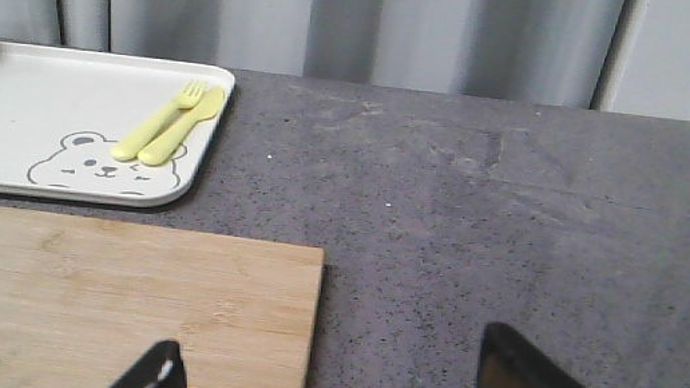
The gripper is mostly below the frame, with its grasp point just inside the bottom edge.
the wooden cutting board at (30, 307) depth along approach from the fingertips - 230 millimetres
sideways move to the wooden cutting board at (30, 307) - left by 171 millimetres
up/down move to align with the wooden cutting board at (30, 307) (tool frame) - down by 116 millimetres
